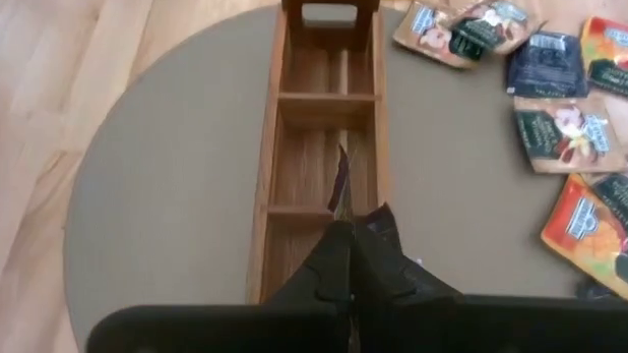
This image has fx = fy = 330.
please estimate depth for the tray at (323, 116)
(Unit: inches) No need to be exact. 9
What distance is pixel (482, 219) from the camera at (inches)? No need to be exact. 9
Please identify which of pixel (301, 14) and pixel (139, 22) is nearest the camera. pixel (301, 14)
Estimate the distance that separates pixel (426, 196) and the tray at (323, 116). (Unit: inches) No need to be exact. 4
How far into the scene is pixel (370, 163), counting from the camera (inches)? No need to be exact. 9
